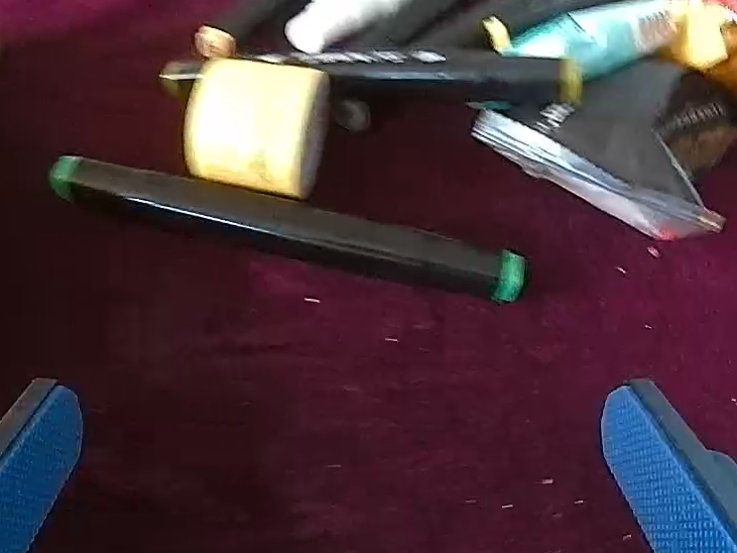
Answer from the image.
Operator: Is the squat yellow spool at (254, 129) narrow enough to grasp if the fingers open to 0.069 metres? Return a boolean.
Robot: True
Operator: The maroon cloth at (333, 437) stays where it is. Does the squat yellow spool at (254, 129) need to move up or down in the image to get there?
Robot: Down.
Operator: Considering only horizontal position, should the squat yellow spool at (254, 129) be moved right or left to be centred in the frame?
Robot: Right.
